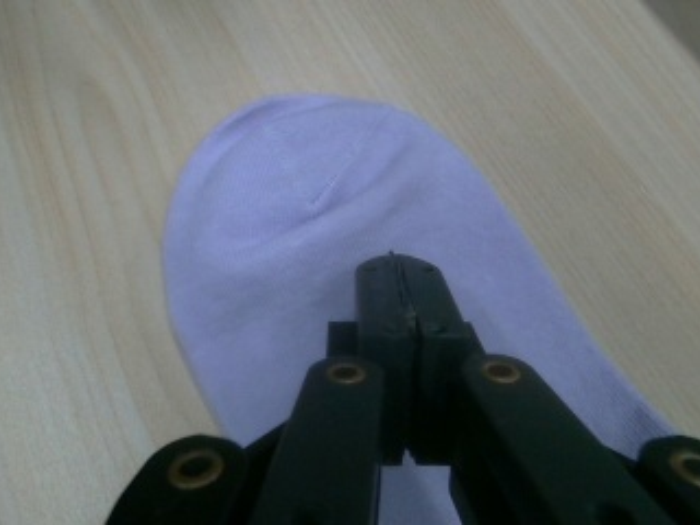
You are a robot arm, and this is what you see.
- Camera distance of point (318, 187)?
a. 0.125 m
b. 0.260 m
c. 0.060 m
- a. 0.125 m
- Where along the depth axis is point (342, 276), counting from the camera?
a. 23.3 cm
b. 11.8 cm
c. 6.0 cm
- b. 11.8 cm
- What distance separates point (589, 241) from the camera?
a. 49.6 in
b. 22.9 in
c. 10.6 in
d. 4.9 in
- d. 4.9 in
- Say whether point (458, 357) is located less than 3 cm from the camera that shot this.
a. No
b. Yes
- a. No
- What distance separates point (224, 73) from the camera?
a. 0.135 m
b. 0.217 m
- a. 0.135 m
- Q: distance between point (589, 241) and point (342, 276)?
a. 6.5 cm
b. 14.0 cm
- a. 6.5 cm
